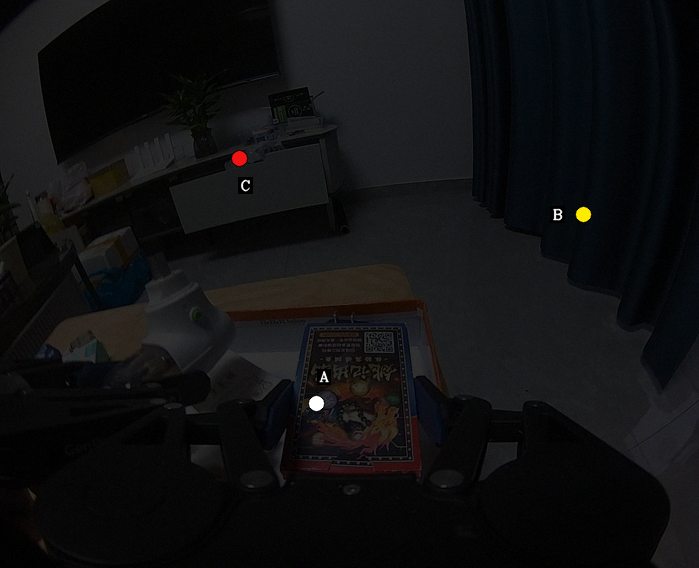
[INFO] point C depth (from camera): 1077 mm
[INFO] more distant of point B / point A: point B
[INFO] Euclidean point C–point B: 1202 mm
